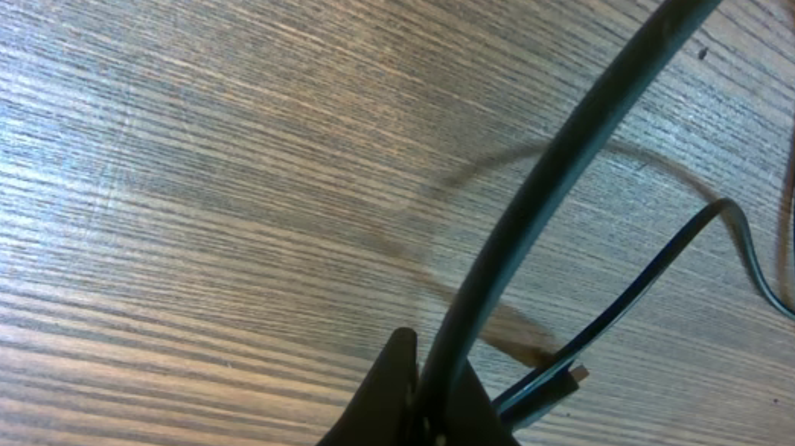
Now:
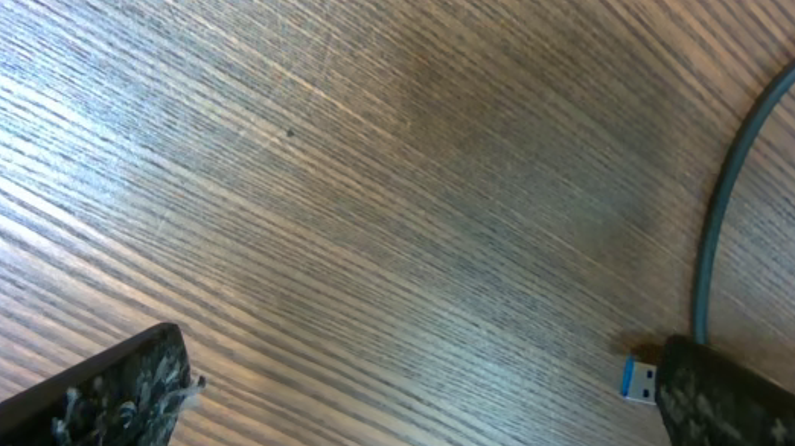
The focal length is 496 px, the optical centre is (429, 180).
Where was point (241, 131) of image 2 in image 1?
out of view
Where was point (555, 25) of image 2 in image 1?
out of view
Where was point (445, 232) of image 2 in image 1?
[21, 85]
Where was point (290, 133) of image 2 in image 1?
out of view
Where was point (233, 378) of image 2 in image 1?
out of view
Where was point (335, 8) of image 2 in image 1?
out of view
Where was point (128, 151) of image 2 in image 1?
out of view
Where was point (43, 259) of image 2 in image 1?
out of view
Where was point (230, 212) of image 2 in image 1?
out of view
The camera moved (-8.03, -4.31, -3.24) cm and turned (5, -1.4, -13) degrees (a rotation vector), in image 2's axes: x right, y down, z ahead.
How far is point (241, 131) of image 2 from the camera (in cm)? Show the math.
In image 1: out of view, so can't triangulate
Estimated depth ≈ 12.1 cm
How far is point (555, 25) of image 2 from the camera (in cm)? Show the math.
In image 1: out of view, so can't triangulate
Estimated depth ≈ 11.6 cm
